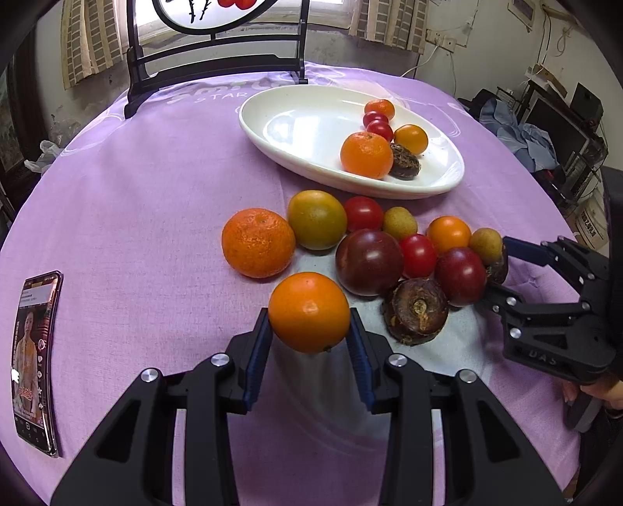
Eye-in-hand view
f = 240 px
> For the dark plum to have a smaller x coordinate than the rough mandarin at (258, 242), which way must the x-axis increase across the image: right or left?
left
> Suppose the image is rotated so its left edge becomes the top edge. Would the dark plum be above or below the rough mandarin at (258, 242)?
below
